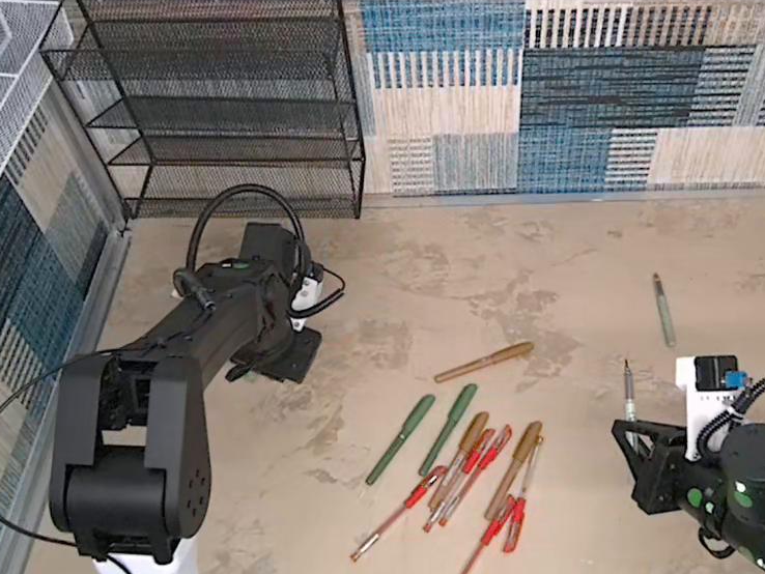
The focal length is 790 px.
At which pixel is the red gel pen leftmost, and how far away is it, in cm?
(414, 498), 92.2 cm
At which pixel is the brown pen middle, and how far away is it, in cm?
(469, 440), 95.8 cm
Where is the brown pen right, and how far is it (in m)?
(521, 456), 0.951 m
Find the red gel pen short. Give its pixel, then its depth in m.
(519, 516), 0.906 m
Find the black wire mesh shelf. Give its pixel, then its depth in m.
(201, 101), 1.111 m
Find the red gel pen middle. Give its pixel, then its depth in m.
(475, 475), 0.940 m
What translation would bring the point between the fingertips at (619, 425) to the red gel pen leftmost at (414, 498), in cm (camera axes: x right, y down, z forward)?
-21.4, 11.3, 13.9
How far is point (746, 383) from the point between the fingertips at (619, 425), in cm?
15.4
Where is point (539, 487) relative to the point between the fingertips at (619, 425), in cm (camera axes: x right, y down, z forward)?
-6.5, 10.3, 15.1
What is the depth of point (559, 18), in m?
1.03
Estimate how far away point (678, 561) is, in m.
0.88
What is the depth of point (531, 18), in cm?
102.9
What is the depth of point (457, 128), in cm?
116.6
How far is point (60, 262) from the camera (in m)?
1.11
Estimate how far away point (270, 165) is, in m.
1.21
